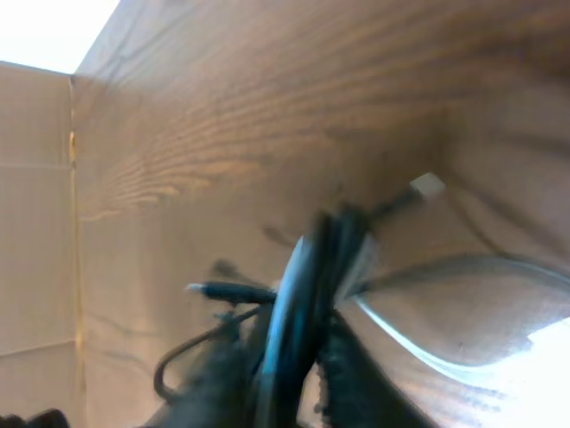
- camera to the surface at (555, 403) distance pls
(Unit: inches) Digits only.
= 7.2
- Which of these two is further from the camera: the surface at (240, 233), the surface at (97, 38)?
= surface at (97, 38)
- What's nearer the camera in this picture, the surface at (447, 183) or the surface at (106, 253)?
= surface at (447, 183)
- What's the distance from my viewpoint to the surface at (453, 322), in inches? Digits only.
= 8.5
